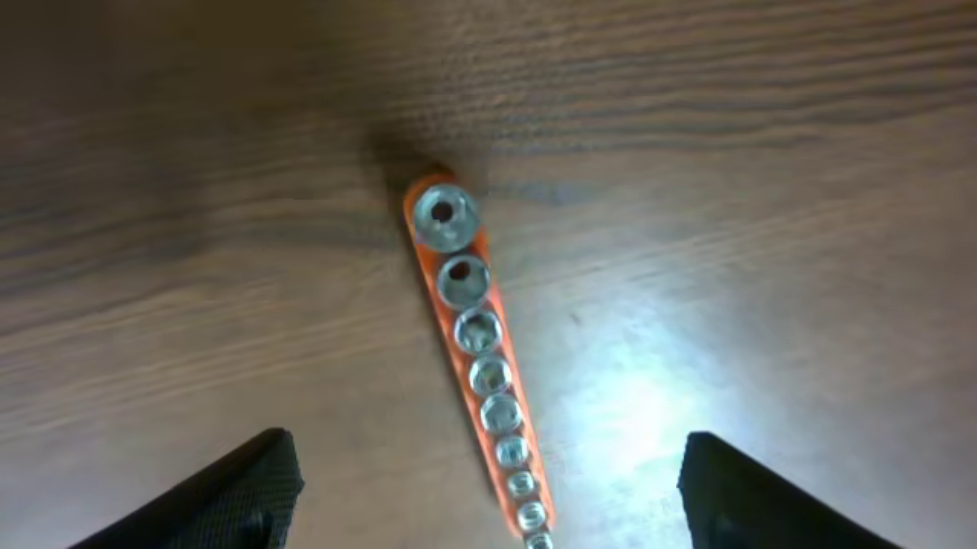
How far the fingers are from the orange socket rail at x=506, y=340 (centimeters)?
5.0

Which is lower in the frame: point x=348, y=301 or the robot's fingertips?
the robot's fingertips

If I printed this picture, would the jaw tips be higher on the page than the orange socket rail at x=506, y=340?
no

